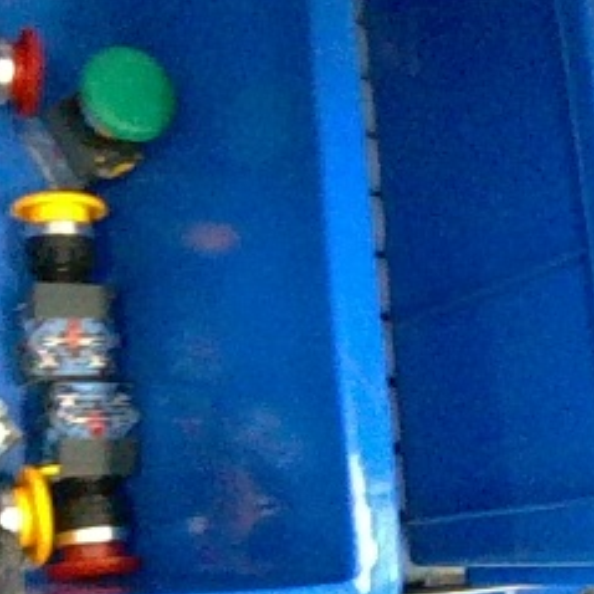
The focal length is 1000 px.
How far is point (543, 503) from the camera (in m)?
0.416
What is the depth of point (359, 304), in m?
0.320
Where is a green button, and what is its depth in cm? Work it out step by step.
Position in the image: (127, 93)
Edges: (80, 95), (175, 95)
Apparent size = 175 - 80 = 95 px
Real size ≈ 3.8 cm
Depth = focal length * real size / apparent size = 1000 * 3.8 / 95 = 40.0 cm
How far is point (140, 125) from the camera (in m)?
0.385
